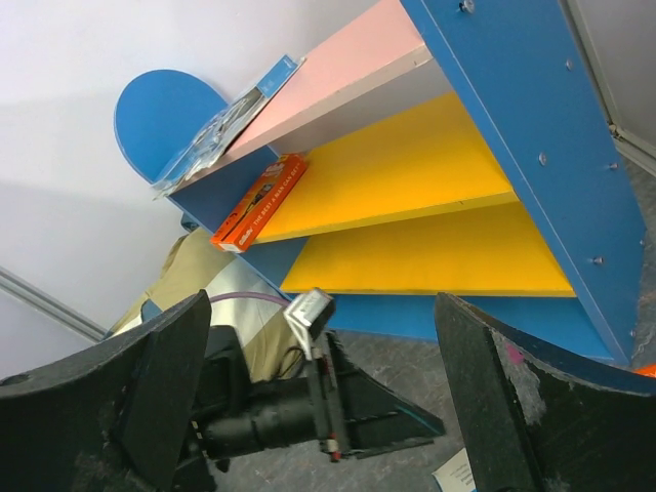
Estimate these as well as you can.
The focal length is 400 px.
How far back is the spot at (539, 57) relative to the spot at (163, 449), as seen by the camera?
21.3 centimeters.
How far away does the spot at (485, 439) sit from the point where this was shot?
10.3 centimeters.
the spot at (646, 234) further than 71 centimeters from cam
No.
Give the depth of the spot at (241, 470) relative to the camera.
70.0 centimeters.
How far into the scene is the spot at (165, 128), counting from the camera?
62.6 centimeters.
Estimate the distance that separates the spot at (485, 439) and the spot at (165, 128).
64.4 centimeters.
